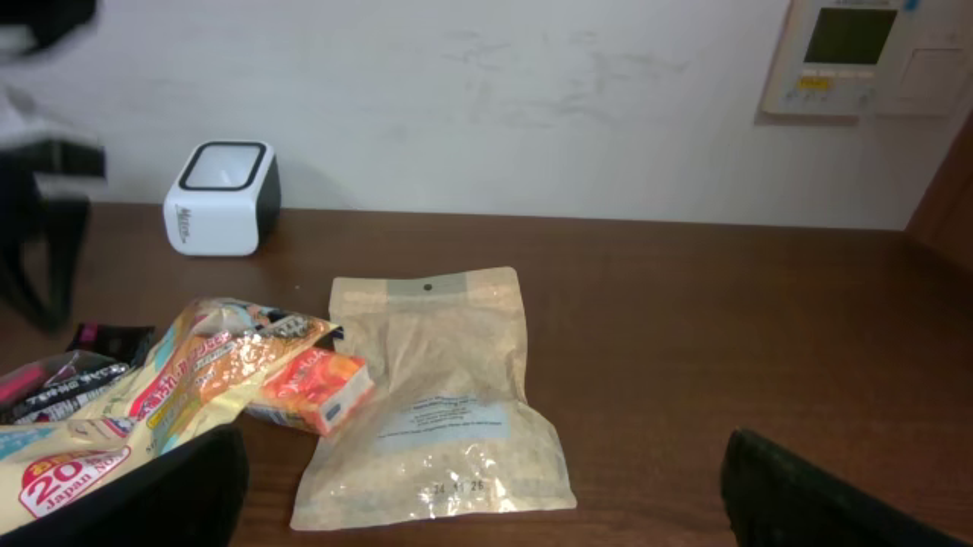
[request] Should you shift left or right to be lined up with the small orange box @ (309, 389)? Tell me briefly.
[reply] left
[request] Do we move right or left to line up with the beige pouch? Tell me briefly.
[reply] Confirmed: left.
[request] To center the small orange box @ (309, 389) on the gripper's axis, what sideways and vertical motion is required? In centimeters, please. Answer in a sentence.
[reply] Move 10.5 cm left and 11.7 cm down.
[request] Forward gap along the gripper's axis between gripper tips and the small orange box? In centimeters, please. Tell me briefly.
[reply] Still 16.8 cm.
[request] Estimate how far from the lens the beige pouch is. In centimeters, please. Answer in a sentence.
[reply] That's 29.2 cm.
